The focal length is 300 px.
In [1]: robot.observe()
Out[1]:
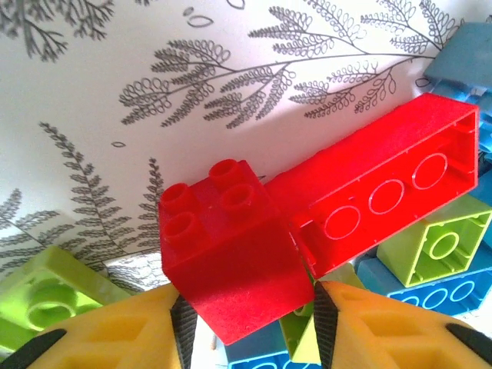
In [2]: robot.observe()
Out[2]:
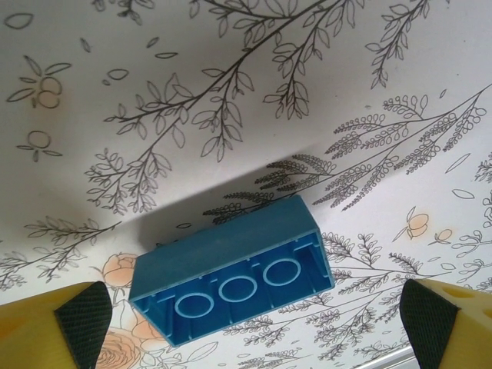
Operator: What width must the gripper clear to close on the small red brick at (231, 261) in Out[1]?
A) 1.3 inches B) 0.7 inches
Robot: A
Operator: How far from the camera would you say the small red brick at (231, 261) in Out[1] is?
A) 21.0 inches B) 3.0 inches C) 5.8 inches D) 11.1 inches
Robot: B
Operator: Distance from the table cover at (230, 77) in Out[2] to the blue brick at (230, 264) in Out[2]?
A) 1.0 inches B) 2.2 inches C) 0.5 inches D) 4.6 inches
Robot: B
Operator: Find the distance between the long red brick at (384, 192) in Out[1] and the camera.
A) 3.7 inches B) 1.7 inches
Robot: A
